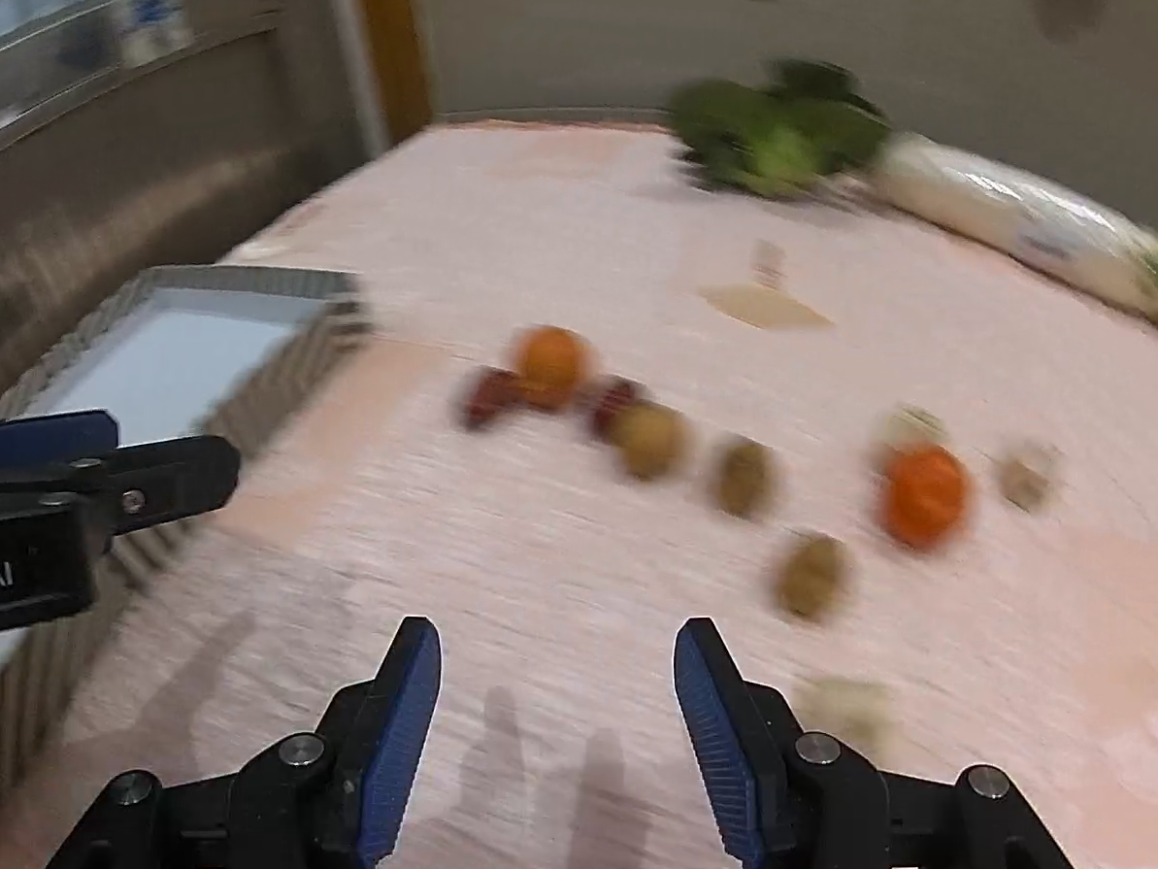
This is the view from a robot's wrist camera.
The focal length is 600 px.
Is the round brownish fruit located at (550, 356) narrow enough for a parallel gripper with a 0.46 inches stroke?
No.

width of the small brownish-yellow fruit located at (647, 435) more than 2.4 inches?
No.

